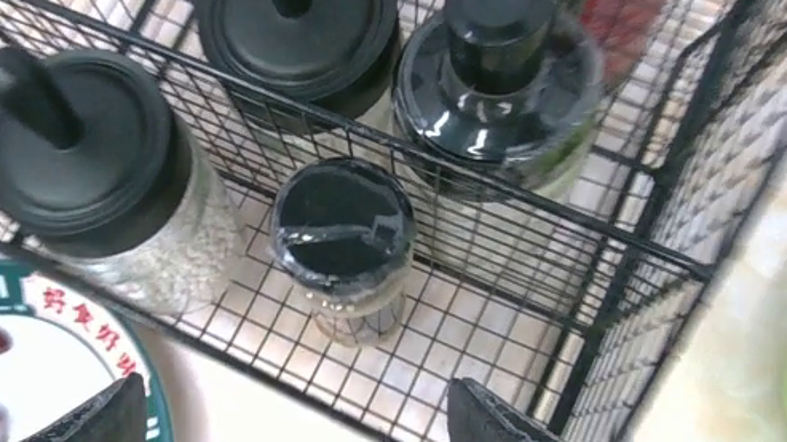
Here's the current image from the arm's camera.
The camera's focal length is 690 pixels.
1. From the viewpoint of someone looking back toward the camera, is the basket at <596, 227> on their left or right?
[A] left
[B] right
A
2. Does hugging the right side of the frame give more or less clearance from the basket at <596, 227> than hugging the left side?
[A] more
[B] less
B
